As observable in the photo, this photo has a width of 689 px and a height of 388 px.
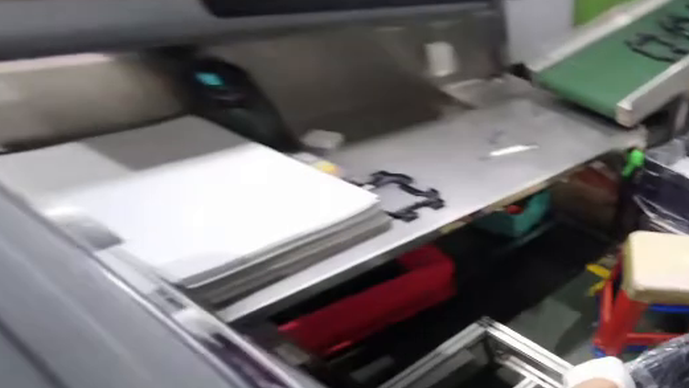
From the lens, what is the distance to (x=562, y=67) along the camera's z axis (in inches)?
54.70

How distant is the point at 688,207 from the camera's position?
4.106 feet

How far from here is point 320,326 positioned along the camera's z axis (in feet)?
4.324

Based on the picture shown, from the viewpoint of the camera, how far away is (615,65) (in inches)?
51.73

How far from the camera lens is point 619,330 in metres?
1.155

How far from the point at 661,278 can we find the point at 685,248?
15.3 centimetres

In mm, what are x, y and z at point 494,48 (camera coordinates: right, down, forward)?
(389, -631, 1578)

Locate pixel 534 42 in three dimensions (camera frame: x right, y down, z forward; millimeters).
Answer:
(509, -686, 1562)

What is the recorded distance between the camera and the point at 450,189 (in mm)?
1102

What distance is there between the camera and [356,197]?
0.989 metres

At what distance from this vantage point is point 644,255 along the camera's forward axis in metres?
1.088

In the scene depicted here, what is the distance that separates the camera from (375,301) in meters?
1.371

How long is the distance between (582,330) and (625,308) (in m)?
0.414

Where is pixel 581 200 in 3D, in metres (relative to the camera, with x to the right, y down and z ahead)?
(0.741, -0.037, 1.680)
